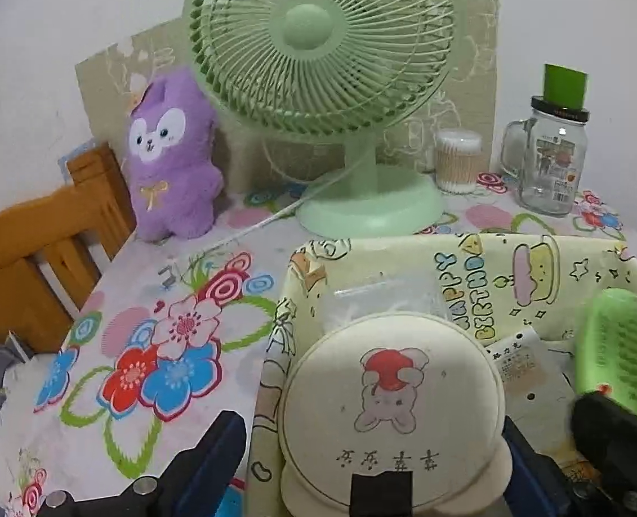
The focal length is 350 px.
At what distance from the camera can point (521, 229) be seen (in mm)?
334

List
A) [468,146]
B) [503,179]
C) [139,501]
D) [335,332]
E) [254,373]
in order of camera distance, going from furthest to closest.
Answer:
[503,179] → [468,146] → [254,373] → [335,332] → [139,501]

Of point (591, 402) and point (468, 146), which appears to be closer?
point (591, 402)

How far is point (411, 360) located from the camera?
10.4cm

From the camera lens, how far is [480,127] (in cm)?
44.4

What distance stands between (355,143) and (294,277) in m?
0.24

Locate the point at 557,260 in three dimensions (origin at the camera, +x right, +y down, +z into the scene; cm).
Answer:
(13.0, -0.4, 15.9)

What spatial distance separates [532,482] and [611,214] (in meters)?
0.47

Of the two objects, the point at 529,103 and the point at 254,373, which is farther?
the point at 529,103

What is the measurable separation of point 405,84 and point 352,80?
0.133 feet

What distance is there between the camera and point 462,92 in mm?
418

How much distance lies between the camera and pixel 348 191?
0.39m

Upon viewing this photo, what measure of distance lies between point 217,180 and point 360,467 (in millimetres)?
389

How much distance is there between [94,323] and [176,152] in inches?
8.33

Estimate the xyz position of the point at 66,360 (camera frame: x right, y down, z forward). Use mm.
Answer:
(-268, 89, 281)

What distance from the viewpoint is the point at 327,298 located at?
177mm

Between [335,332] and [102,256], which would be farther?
[102,256]

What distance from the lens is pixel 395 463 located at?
8.2cm

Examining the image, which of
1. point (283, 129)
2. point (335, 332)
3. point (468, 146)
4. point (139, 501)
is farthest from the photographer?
point (468, 146)

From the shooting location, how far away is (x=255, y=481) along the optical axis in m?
0.08

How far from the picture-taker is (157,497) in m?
0.06

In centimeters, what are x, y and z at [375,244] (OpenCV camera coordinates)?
(2.8, -0.7, 16.9)

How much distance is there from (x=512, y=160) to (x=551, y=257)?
306 millimetres
